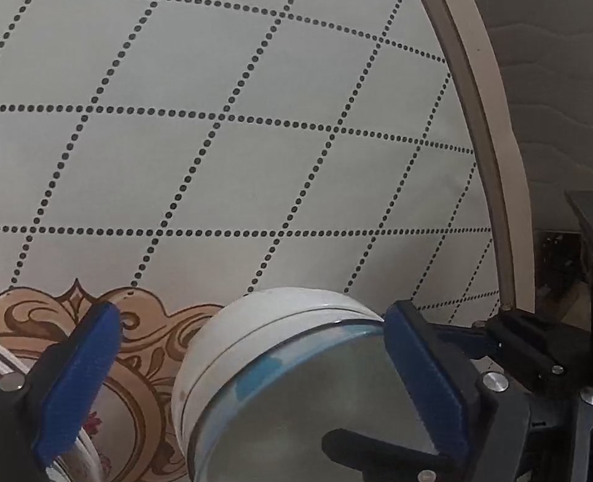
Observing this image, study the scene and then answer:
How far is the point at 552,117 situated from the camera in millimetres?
374

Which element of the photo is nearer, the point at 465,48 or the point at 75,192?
the point at 75,192

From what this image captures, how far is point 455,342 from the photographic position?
0.198m

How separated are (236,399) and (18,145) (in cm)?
14.4

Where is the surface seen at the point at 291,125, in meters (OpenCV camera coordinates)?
(-0.002, -0.059, 0.187)

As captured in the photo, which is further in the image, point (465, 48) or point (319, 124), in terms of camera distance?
point (465, 48)

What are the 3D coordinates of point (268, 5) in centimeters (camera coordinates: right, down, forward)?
(-1.2, -11.9, 16.4)

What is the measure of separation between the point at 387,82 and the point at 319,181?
0.073 meters

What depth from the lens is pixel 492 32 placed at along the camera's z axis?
375 millimetres

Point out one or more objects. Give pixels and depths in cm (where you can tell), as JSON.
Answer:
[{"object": "grey padded chair", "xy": [585, 58]}, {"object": "round table", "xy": [125, 88], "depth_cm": 14.8}, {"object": "tan ornament", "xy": [138, 364], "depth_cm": 18.6}]

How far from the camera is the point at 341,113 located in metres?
0.196

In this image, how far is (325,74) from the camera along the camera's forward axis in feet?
0.612

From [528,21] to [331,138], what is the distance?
1.155ft

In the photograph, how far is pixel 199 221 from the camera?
18.0 cm

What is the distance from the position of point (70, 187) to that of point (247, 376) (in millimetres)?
115

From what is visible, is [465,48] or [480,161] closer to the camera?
[465,48]

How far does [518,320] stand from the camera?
0.654 ft

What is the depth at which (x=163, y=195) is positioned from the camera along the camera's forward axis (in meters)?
0.169
